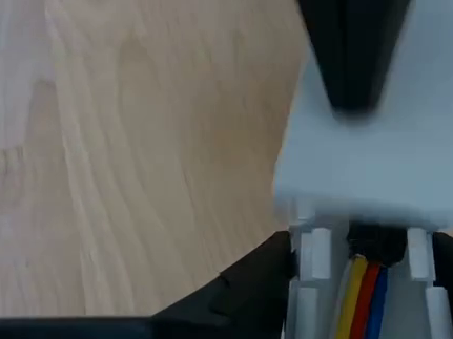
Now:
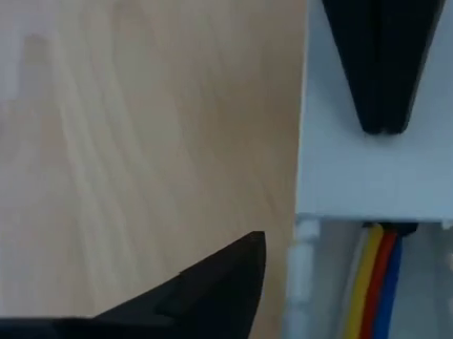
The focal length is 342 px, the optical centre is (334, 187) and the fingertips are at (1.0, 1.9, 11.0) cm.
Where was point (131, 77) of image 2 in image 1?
[136, 118]
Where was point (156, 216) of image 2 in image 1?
[155, 257]
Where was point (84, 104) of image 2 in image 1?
[89, 146]
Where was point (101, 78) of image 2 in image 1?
[106, 120]
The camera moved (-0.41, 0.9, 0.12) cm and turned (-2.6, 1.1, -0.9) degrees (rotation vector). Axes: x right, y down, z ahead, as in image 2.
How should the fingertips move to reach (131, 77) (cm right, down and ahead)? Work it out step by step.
Same point in image 1: (136, 118)
Lens distortion: small
Corrected for the turn = (136, 118) rotated by (2.6, -1.1, 0.9) degrees = (126, 98)
Parallax in y = 98 − 77 = 21 px
Pixels from centre = 98 − 187 = -89 px
Depth = (focal length × move down − pixels from centre × move ahead) ÷ parallax = (342 × 0.9 − (-89) × 0.12) ÷ 21 = (307.8 − (-10.68)) ÷ 21 = 318.48 ÷ 21 = 15.2 cm
Right of the camera = (x − centre x) × depth ÷ focal length = (131 − 334) × 15.2 ÷ 342 = -9.0 cm
Down from the camera = (y − centre y) × depth ÷ focal length = (77 − 187) × 15.2 ÷ 342 = -4.9 cm
From the fingertips = (right, down, depth) − fingertips = (-9.0, -4.9, 15.2) − (1.0, 1.9, 11.0) = (-10.0, -6.8, 4.2) cm
If I closed now, would that point be between the fingertips? no
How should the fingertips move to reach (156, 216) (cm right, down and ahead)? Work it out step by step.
Same point in image 1: (155, 257)
Lens distortion: small
Corrected for the turn = (155, 257) rotated by (2.6, -1.1, 0.9) degrees = (147, 239)
Parallax in y = 239 − 216 = 23 px
Pixels from centre = 239 − 187 = 52 px
Depth = (focal length × move down − pixels from centre × move ahead) ÷ parallax = (342 × 0.9 − 52 × 0.12) ÷ 23 = (307.8 − 6.24) ÷ 23 = 301.56 ÷ 23 = 13.1 cm
Right of the camera = (x − centre x) × depth ÷ focal length = (156 − 334) × 13.1 ÷ 342 = -6.8 cm
Down from the camera = (y − centre y) × depth ÷ focal length = (216 − 187) × 13.1 ÷ 342 = 1.1 cm
From the fingertips = (right, down, depth) − fingertips = (-6.8, 1.1, 13.1) − (1.0, 1.9, 11.0) = (-7.8, -0.8, 2.1) cm
If I closed now, would that point be between the fingertips? no
